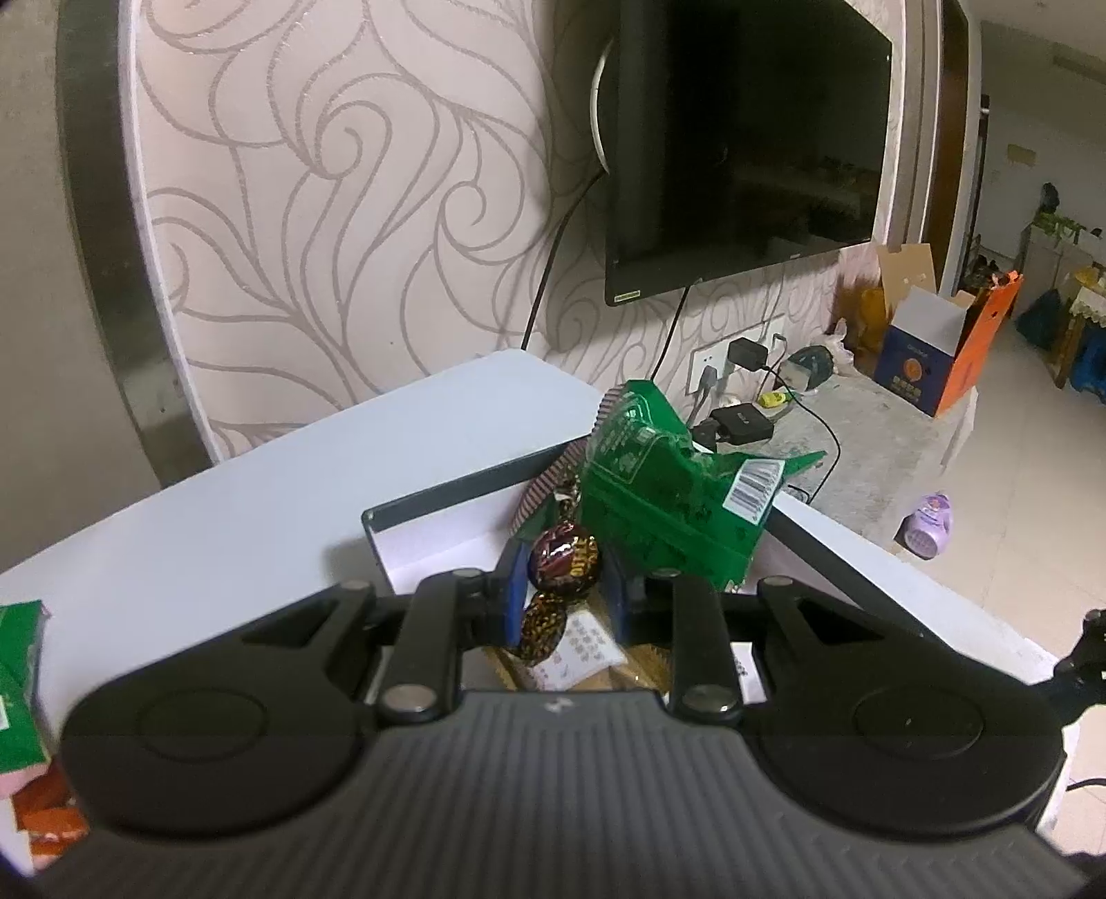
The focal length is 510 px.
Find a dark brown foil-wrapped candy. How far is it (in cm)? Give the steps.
Location: (566, 554)
Opposite edges: (556, 594), (576, 523)
Size in pixels = sqrt((576 - 556)^2 + (594 - 523)^2) = 74 px
Physical size: about 2.2 cm
Depth = focal length * physical size / size in pixels = 510 * 2.2 / 74 = 15.2 cm
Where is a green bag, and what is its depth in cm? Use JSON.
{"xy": [689, 510], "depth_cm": 18.8}
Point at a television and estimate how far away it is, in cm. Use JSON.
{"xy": [739, 119], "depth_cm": 55.6}
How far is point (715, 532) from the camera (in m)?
0.18
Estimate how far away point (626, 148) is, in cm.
47.5
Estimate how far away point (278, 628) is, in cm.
7.6
